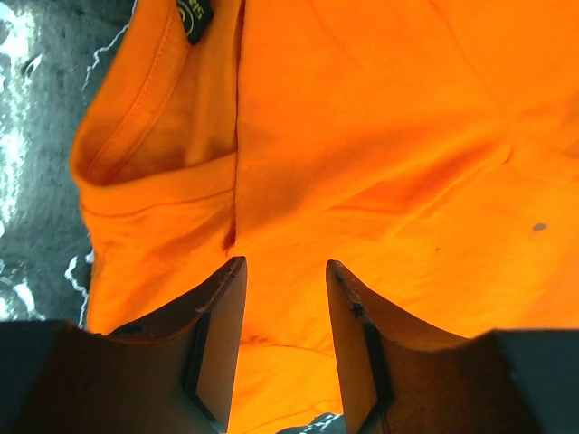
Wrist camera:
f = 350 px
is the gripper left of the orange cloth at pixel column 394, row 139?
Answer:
Yep
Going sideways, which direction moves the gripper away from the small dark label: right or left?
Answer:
Right
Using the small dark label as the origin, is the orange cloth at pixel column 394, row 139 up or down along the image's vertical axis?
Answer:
Down
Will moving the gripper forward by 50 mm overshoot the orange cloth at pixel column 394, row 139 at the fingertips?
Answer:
Nope
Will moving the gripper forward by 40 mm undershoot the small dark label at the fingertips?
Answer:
Yep
